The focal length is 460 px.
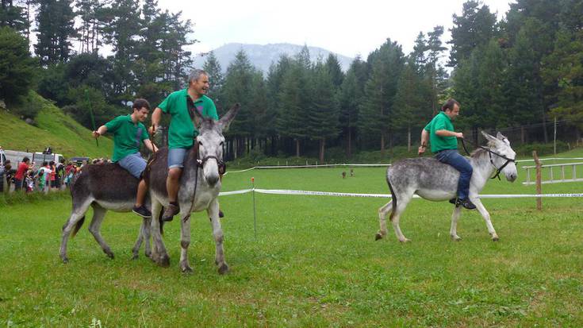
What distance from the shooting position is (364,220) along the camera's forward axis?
14.7 meters

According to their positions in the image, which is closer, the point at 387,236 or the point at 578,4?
the point at 387,236

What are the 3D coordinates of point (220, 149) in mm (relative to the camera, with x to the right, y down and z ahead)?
(-1020, -206, 6676)

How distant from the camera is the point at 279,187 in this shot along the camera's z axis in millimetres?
35312

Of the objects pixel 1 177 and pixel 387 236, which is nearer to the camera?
pixel 387 236

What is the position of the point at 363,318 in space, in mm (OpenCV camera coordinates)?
(764, 1637, 4887)

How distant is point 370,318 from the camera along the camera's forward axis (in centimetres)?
489

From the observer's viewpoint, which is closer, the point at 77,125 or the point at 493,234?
the point at 493,234

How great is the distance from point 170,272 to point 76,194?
8.51ft

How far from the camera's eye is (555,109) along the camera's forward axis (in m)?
56.6

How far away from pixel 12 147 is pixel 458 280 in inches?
1738

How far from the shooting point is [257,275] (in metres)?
6.82

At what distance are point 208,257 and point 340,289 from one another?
3.33 m

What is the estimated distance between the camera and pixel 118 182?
330 inches

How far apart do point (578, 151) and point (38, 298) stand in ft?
195

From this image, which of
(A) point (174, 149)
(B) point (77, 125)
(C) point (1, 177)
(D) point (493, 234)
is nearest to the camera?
(A) point (174, 149)

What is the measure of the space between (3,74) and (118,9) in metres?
31.0

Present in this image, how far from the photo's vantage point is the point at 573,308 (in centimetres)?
497

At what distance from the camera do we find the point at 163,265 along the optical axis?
7.71 meters

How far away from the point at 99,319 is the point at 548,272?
593cm

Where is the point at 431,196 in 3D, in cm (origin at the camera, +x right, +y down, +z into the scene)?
(300, 69, 986)

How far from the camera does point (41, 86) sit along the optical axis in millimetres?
68625

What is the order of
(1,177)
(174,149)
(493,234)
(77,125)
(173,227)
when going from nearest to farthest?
(174,149)
(493,234)
(173,227)
(1,177)
(77,125)
